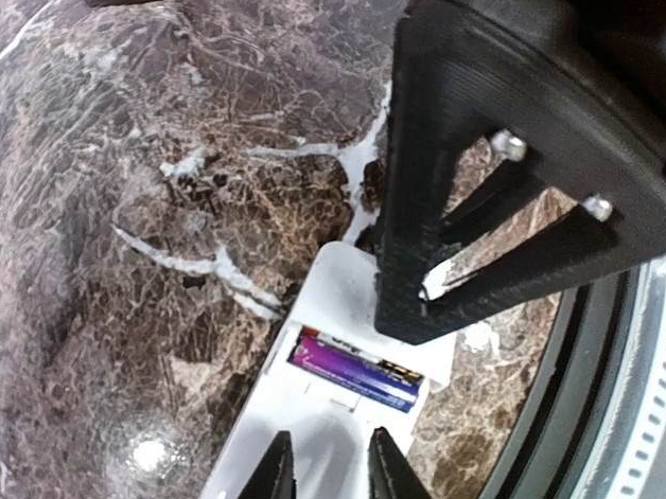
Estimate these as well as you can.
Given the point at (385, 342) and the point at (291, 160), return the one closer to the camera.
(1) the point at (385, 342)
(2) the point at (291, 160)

1

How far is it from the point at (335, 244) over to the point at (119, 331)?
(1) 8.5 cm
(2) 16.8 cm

1

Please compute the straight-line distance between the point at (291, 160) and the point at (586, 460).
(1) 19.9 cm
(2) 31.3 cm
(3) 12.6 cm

1

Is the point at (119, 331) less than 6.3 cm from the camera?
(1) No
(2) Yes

1

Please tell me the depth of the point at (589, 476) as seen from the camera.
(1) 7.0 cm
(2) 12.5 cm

2

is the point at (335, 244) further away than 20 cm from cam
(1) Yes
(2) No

2

